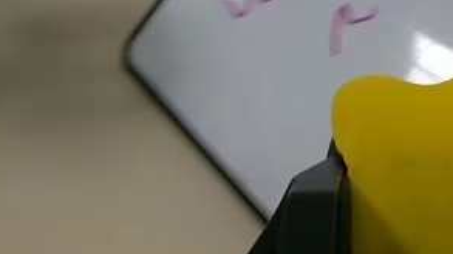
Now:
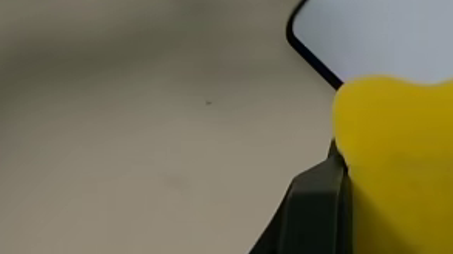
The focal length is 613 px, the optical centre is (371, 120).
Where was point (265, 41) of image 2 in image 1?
[106, 71]
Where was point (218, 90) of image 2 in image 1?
[51, 126]
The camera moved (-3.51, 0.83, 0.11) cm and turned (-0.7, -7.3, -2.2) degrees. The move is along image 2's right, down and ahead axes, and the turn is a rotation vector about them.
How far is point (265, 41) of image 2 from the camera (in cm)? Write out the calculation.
In image 1: (106, 71)
Lens distortion: small
Without the rotation = (106, 71) rotated by (0.7, 7.3, 2.2) degrees = (196, 58)
Disparity in x = 196 - 265 = -69 px
Pixels from centre = 196 - 371 = -175 px
Depth = (focal length × move right - pixels from centre × move ahead) / disparity = (613 × (-3.51) - (-175) × 0.11) / (-69) = (-2151.63 - (-19.25)) / (-69) = -2132.38 / (-69) = 30.9 cm
